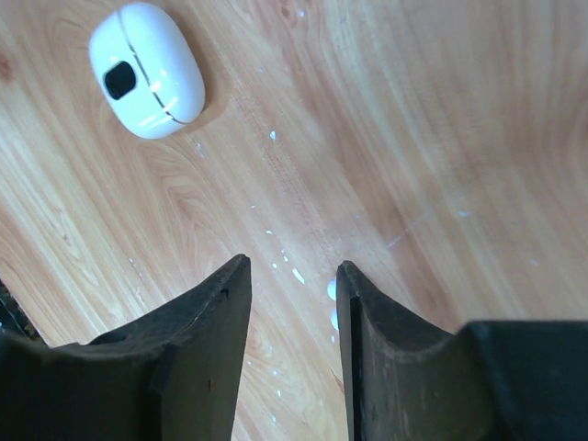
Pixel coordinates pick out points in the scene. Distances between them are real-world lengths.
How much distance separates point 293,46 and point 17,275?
0.810 ft

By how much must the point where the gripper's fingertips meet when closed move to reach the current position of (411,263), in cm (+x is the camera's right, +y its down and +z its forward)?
(5.4, 0.2, 2.8)

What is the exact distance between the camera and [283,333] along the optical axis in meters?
0.215

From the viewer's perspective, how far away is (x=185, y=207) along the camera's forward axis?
210mm

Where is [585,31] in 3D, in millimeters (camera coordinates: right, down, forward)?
(99, -64, 129)

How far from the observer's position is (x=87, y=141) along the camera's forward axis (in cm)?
21.8

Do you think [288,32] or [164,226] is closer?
[288,32]

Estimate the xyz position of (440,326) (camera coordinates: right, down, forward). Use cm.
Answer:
(6.9, 5.0, 18.2)

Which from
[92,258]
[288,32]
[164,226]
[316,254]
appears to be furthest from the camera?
[92,258]

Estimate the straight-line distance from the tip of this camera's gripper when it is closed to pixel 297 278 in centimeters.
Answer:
5.3

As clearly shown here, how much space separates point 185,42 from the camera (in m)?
0.171

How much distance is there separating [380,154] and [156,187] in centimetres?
12.0

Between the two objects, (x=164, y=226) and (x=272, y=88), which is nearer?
(x=272, y=88)

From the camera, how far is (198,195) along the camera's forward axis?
0.205 metres

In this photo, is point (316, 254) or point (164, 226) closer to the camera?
point (316, 254)

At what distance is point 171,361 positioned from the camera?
6.5cm

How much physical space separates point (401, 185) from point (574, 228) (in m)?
0.069

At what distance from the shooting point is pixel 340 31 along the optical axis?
0.156 metres

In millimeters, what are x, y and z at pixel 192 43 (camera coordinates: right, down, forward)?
(-46, -80, 179)

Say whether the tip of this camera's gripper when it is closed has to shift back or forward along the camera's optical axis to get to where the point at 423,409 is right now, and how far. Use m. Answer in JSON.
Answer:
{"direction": "back", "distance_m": 0.101}

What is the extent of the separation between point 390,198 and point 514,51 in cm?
7.2

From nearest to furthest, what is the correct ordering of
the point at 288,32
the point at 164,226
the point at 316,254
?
the point at 288,32
the point at 316,254
the point at 164,226

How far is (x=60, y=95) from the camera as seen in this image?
0.214 metres

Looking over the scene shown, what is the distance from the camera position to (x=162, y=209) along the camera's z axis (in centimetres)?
21.6

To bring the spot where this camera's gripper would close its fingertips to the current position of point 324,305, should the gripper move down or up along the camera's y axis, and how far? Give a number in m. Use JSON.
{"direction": "down", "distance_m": 0.026}

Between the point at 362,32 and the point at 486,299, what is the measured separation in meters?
0.125

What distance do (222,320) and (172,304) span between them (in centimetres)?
1.3
